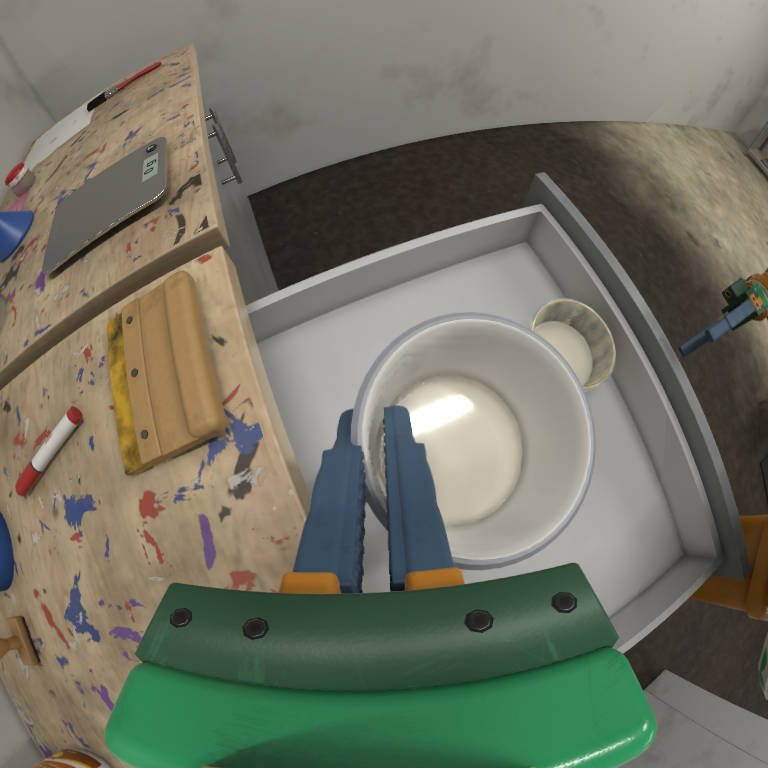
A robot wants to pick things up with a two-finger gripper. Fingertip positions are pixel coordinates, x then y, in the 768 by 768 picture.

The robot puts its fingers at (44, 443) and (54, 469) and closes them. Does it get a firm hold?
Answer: Yes

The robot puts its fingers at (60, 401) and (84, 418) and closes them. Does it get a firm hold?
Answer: No

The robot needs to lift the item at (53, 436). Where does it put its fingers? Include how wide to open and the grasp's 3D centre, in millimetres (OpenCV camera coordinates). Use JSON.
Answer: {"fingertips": [[41, 434], [56, 481]], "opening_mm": 60, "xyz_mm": [-349, 76, 254]}

